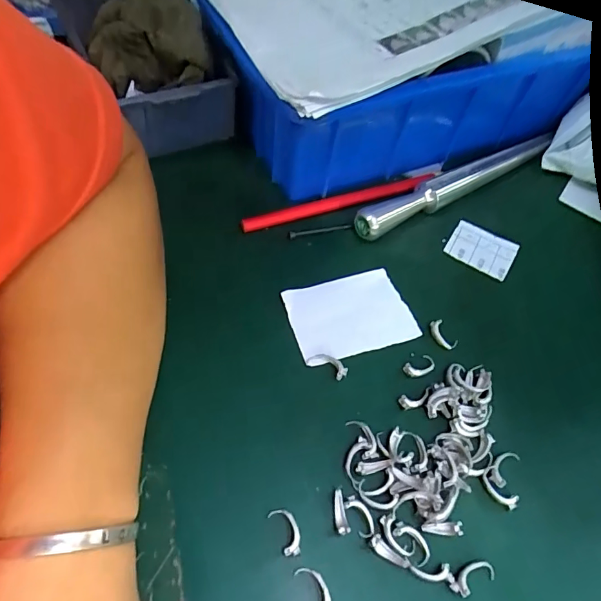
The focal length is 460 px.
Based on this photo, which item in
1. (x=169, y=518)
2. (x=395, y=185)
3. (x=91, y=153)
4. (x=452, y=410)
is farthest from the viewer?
(x=395, y=185)

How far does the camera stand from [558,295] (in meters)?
0.323

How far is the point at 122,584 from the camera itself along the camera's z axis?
0.595 ft

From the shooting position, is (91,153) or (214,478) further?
(214,478)

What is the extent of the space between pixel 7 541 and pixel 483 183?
1.166 feet

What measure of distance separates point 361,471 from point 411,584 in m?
0.054

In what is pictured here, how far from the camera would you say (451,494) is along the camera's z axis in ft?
0.770

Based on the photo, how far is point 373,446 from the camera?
0.245 meters

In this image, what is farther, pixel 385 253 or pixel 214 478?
pixel 385 253

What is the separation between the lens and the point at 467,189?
13.70 inches

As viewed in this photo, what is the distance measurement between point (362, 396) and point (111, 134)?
0.618 feet

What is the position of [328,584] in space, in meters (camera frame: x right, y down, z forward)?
(0.013, 0.131, 0.213)

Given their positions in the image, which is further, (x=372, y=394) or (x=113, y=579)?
(x=372, y=394)

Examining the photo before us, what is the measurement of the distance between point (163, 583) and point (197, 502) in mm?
37

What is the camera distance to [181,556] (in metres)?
0.215

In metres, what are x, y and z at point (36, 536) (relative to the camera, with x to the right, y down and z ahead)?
(-0.095, 0.085, 0.167)

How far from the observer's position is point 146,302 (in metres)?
0.241

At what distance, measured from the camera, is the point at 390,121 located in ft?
0.975

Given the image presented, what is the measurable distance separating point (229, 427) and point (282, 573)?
0.249 ft

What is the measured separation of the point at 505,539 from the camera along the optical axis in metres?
0.232

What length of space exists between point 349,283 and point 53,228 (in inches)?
6.87

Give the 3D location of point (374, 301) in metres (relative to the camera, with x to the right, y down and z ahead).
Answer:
(0.048, 0.001, 0.300)

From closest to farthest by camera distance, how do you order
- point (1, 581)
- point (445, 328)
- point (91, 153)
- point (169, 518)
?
point (1, 581)
point (91, 153)
point (169, 518)
point (445, 328)
